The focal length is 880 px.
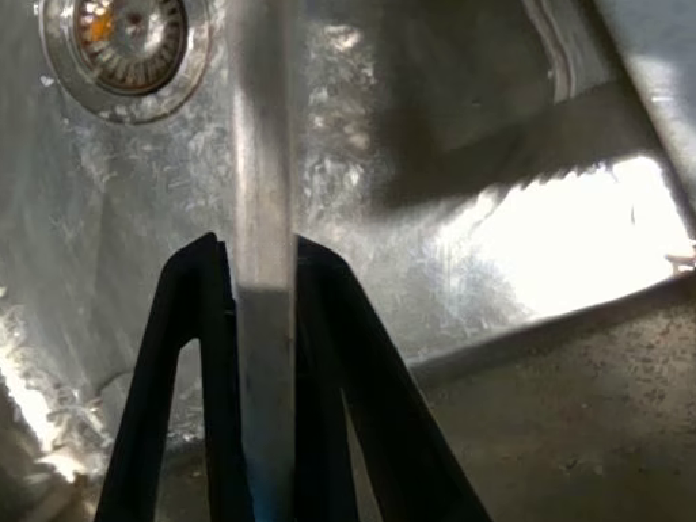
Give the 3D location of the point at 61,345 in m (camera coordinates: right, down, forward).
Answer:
(-0.219, 0.064, 0.644)

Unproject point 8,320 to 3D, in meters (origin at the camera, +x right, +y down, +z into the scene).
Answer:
(-0.263, 0.046, 0.646)

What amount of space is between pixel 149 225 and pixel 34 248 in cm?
10.7

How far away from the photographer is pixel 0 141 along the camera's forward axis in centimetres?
62.9

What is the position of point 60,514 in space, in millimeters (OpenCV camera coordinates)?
(-220, 194, 639)

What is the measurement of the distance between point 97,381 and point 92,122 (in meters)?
0.19

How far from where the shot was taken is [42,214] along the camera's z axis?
0.63 meters

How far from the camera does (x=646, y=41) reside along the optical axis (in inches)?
10.50

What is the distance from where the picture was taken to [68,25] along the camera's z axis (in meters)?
0.58

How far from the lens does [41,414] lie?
2.138ft

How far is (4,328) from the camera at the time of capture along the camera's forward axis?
2.121 feet

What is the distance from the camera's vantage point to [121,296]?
617 millimetres

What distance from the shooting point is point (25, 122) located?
61.9 cm

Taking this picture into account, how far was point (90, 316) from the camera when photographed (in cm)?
63.5
